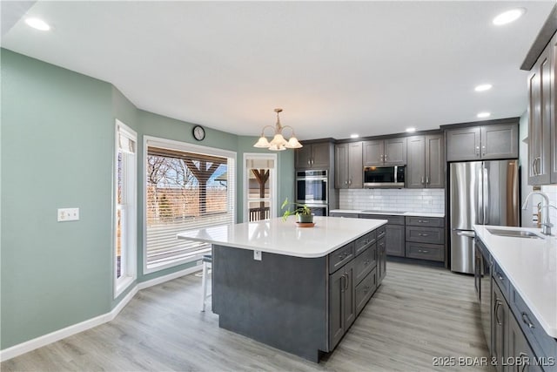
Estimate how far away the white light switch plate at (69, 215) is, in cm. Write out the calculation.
Edge pixels: (57, 215), (79, 214)
Real span ≈ 20.4 cm
Span in pixels = √((79 − 57)² + (215 − 214)²) = 22 px
Focal length ≈ 270 px
Distance from the camera = focal length × real span ÷ span in pixels = 270 × 20.4 ÷ 22 = 250.4 cm
